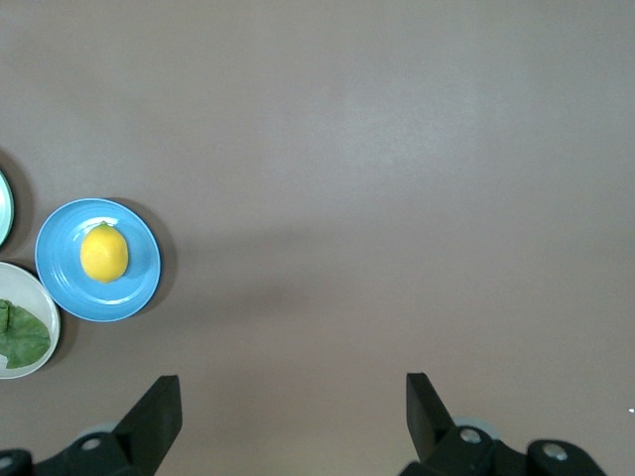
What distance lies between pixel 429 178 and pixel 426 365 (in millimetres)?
307

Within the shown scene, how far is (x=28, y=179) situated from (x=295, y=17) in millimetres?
489

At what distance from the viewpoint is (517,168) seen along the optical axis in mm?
584

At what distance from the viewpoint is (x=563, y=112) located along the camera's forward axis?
0.570 m

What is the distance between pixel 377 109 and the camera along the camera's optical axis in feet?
1.892

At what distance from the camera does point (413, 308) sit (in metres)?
0.622

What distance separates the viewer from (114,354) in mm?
647

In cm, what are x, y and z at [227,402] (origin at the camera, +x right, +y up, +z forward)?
(-15.8, -27.9, 65.5)

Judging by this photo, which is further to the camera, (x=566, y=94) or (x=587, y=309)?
(x=587, y=309)

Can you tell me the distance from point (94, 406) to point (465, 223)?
699 millimetres

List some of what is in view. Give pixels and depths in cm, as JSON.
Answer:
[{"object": "blue plate", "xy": [134, 288], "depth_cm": 61.7}, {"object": "lemon", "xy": [104, 253], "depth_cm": 55.5}]

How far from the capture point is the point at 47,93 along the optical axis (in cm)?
58.5

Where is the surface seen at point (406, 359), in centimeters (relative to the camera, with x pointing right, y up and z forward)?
(14.3, -19.9, 63.5)

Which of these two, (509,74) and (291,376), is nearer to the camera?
(509,74)

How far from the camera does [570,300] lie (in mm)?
613

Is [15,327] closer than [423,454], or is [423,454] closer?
[423,454]

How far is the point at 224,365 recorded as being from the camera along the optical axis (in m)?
0.645

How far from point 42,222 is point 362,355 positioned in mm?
565
